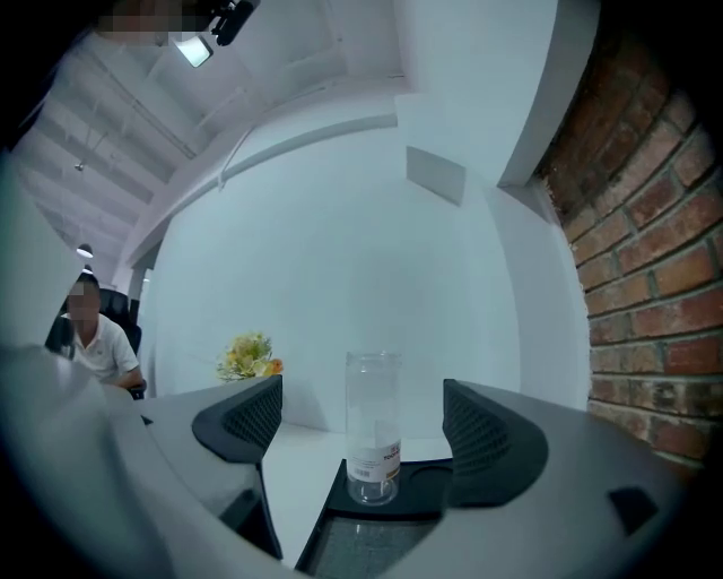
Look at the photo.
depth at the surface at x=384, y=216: 56.3 centimeters
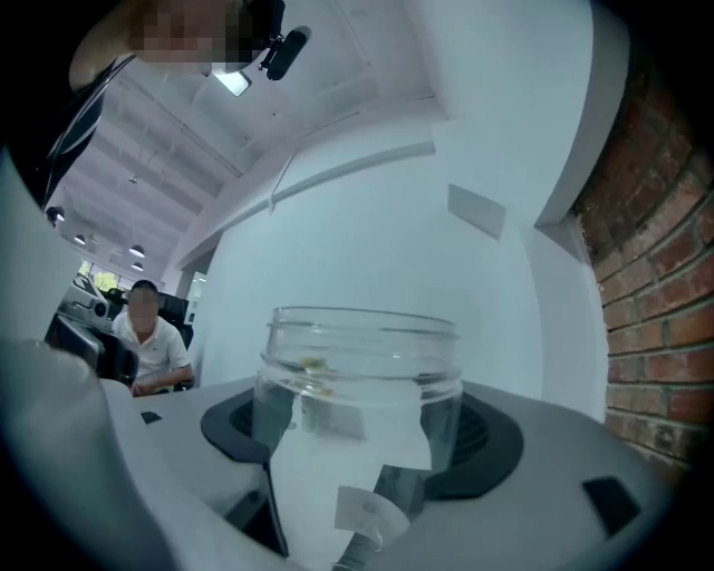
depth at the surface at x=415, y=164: 78.6 centimeters
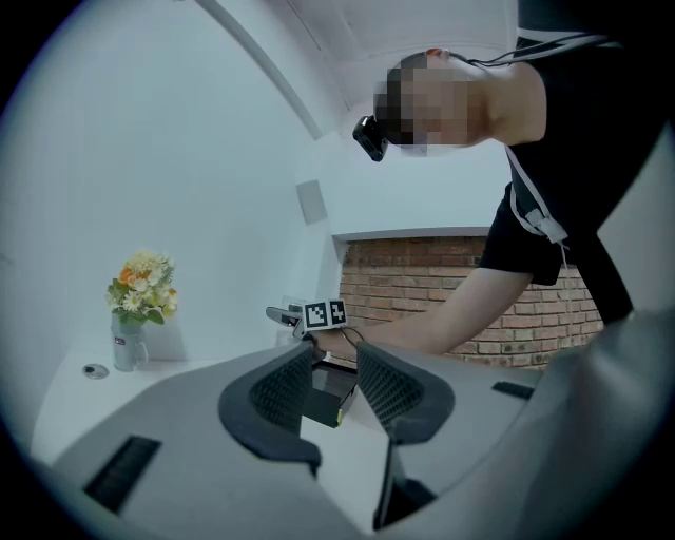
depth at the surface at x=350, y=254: 94.9 centimeters
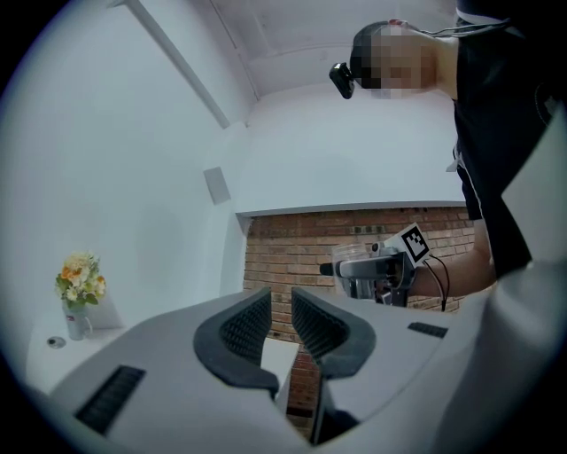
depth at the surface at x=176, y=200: 59.5 centimeters
